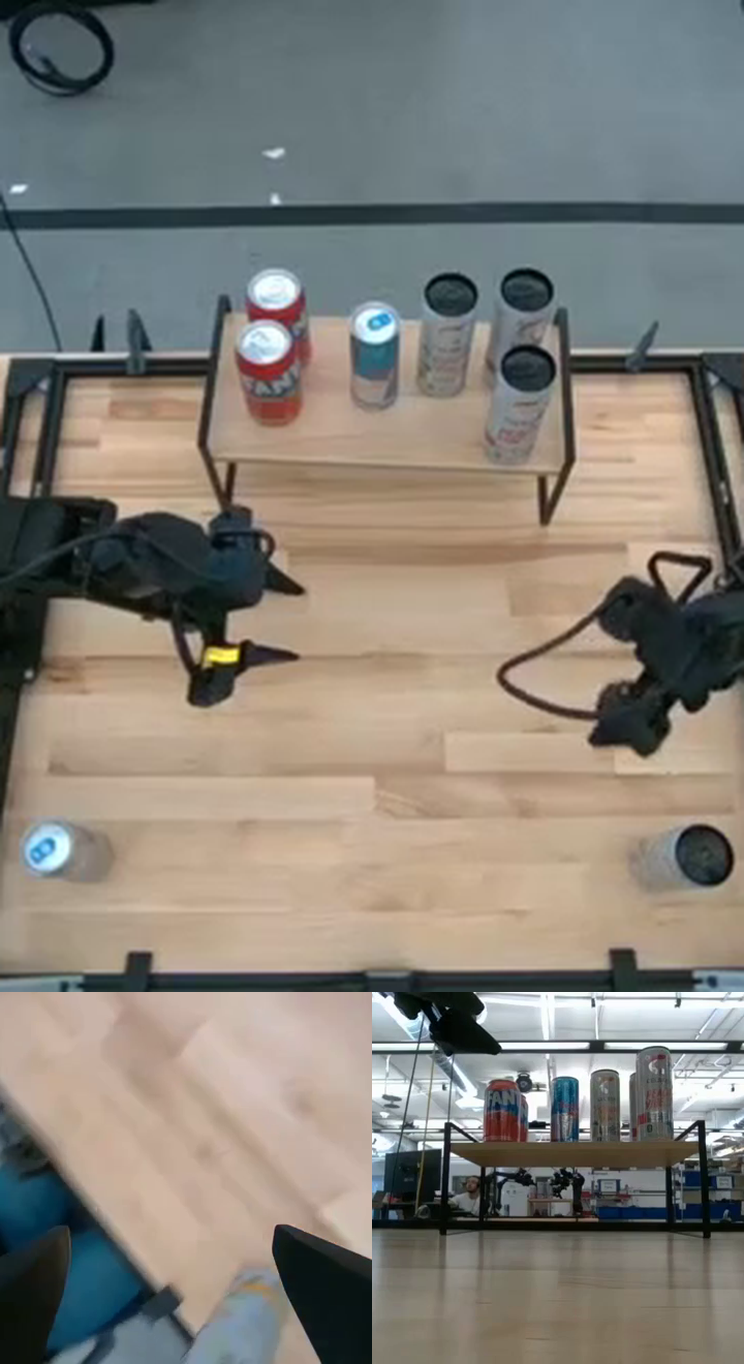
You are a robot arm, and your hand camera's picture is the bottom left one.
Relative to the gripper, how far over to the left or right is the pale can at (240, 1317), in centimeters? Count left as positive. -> -6.2
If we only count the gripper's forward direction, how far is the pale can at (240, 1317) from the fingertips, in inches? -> 4.0
